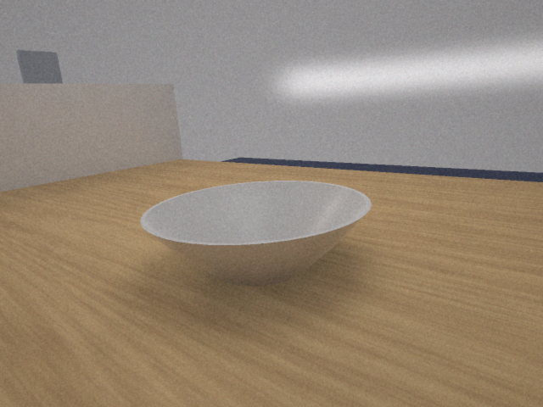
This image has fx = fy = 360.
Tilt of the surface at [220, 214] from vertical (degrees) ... 44°
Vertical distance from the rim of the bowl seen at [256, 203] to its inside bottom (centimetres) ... 5.5 cm
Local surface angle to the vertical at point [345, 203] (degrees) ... 41°
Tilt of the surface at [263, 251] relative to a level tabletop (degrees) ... 51°
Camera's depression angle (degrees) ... 15°
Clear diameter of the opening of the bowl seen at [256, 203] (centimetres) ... 19.9 cm
